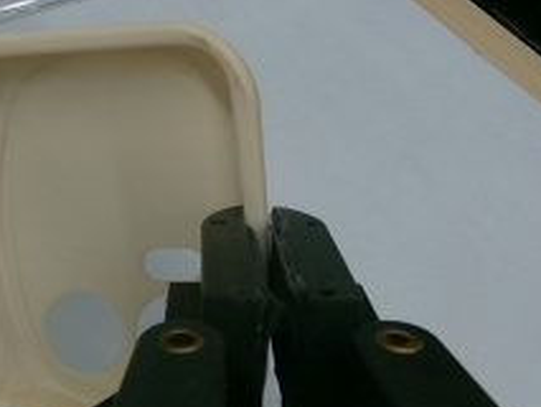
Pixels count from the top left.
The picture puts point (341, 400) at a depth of 3.0 inches.
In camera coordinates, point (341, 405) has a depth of 3.0 inches.
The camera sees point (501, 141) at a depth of 14.0 inches.
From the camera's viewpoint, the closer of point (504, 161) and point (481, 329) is point (481, 329).
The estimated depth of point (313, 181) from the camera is 11.2 inches.
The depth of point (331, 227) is 10.7 inches.
